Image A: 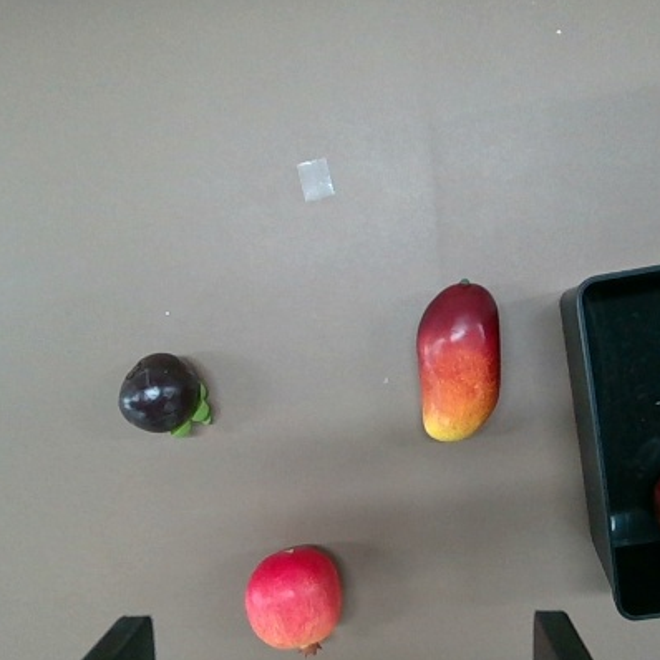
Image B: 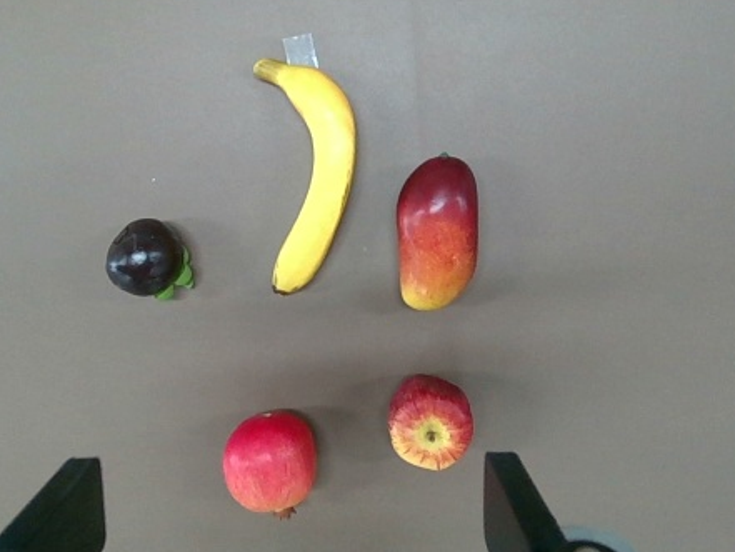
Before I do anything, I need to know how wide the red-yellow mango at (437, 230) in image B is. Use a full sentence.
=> The red-yellow mango at (437, 230) in image B has a width of 6.1 centimeters.
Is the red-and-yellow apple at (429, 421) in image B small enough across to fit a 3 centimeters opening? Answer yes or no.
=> no
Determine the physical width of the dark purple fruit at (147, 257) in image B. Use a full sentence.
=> The dark purple fruit at (147, 257) in image B measures 5.8 centimeters across.
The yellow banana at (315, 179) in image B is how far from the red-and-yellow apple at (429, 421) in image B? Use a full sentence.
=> In the real scene, the red-and-yellow apple at (429, 421) in image B and the yellow banana at (315, 179) in image B are separated by 20.7 centimeters, point to point.
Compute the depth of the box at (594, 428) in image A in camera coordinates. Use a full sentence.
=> Looking through the camera, the box at (594, 428) in image A is about 44.0 centimeters away.
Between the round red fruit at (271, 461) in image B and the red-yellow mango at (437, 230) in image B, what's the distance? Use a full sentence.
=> Measured point to point, the round red fruit at (271, 461) in image B and the red-yellow mango at (437, 230) in image B are 22.1 centimeters apart.
